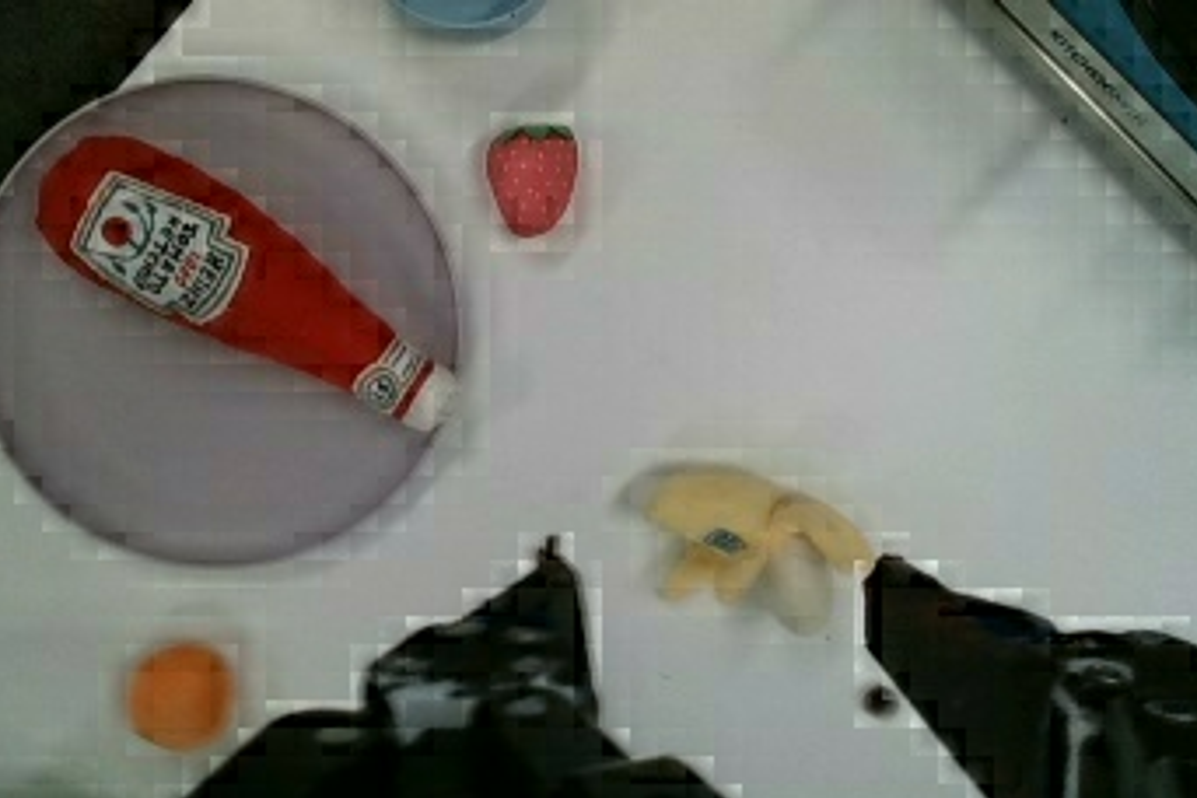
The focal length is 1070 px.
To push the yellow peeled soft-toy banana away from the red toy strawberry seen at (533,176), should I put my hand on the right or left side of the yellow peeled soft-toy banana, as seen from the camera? Left.
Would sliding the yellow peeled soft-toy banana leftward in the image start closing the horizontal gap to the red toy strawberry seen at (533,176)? Yes.
